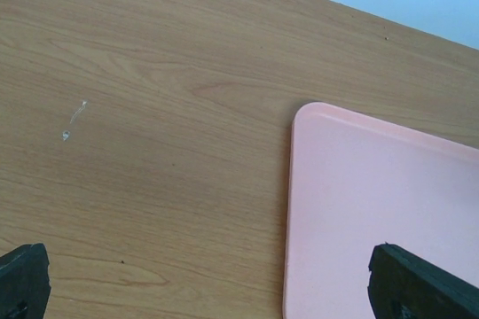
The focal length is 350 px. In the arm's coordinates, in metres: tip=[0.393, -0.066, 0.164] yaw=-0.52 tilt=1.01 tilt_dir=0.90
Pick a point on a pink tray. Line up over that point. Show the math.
Pink tray: pixel (374, 182)
Spot straight below the gripper: (151, 317)
Offset right in the picture ≈ 0.191 m
Offset up in the picture ≈ 0.116 m
Picture right, in the arm's axes = (cos(yaw), sin(yaw)) = (cos(-0.52), sin(-0.52)) = (0.868, -0.497)
Picture up, in the arm's axes = (-sin(yaw), cos(yaw)) = (0.497, 0.868)
Move = offset right · picture right + offset up · picture up = 0.191 · (0.868, -0.497) + 0.116 · (0.497, 0.868) = (0.223, 0.006) m
Goal = tip + move = (0.393, -0.066) + (0.223, 0.006) = (0.616, -0.060) m
Distance to move = √(0.223² + 0.006²) = 0.223 m
Lined up before moving (within 0.02 m)? 0.223 ≥ 0.02, so no
